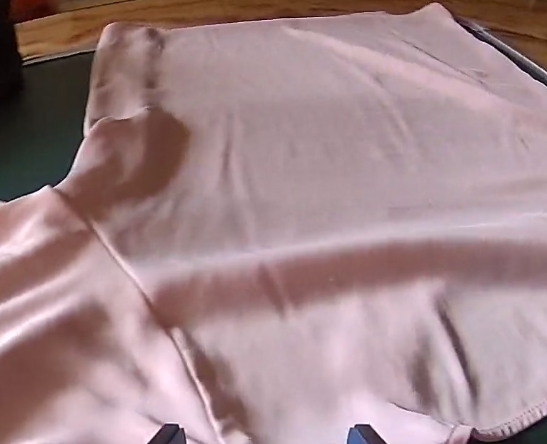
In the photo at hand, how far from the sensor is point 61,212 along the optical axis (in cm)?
32.3

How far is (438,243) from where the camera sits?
0.307m

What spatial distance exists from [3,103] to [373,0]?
0.599 metres

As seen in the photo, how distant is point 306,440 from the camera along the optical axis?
0.699 ft

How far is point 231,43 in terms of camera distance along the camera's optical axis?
0.592 m

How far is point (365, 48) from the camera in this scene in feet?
1.898

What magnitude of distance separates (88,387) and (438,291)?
7.50 inches

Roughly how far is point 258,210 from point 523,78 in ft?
1.200

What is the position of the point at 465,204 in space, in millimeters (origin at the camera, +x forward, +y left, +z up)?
(352, -133, 15)

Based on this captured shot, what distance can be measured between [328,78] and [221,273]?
0.292 meters

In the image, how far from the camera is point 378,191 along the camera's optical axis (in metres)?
0.361

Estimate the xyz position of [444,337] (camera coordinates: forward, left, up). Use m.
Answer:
(0.259, -0.089, -0.058)

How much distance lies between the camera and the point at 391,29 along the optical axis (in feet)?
2.099

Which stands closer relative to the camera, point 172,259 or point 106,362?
point 106,362

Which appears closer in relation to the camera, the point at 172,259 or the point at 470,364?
the point at 470,364

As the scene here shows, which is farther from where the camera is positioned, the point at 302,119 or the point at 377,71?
the point at 377,71

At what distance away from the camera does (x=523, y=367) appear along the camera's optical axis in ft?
0.801

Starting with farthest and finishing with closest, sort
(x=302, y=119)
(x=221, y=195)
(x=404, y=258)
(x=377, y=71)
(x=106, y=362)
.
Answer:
(x=377, y=71) → (x=302, y=119) → (x=221, y=195) → (x=404, y=258) → (x=106, y=362)

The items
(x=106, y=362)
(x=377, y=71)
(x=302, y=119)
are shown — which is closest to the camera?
(x=106, y=362)

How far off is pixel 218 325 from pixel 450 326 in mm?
122

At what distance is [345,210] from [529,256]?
12.2 centimetres

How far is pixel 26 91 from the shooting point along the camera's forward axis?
524 mm

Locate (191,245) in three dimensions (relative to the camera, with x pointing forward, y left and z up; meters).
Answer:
(0.315, 0.049, -0.013)
